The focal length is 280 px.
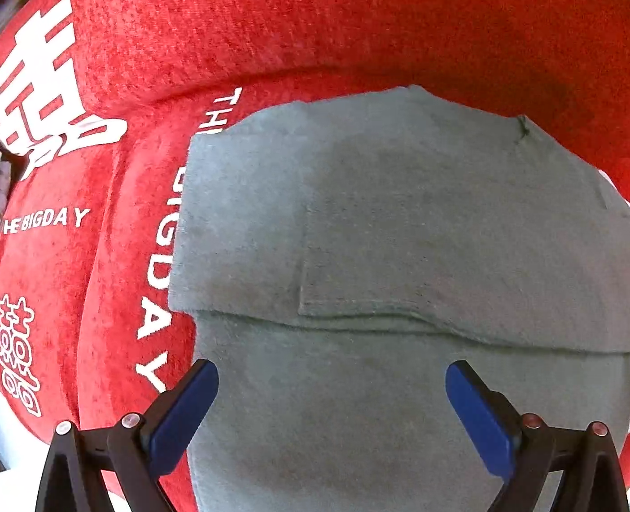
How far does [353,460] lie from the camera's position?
0.448ft

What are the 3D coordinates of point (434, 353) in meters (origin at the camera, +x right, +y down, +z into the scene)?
(0.073, 0.059, 0.150)

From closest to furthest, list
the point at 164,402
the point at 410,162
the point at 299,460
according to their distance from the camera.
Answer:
the point at 164,402, the point at 299,460, the point at 410,162

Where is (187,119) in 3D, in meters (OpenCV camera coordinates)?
(-0.149, -0.161, 0.270)

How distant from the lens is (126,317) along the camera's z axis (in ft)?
0.670

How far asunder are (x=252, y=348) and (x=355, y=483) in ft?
0.370

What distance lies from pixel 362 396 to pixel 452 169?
0.180m

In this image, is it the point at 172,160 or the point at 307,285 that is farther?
the point at 172,160

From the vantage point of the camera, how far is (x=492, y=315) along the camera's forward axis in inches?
5.64

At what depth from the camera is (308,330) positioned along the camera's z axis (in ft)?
0.550

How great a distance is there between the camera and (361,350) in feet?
0.522

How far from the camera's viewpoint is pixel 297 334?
0.168 metres

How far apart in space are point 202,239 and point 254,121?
0.126 meters

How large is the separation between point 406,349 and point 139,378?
0.709 ft

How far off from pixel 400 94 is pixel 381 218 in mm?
152

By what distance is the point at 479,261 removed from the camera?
157mm

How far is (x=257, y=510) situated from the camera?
0.129 meters

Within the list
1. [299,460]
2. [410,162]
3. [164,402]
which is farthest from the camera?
[410,162]

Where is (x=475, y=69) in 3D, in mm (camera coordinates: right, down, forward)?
(165, -204, 207)

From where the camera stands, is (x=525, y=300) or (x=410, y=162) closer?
(x=525, y=300)

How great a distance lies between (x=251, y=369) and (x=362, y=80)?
28.8cm

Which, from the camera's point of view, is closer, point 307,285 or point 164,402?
point 164,402

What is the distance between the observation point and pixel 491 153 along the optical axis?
19.9 centimetres
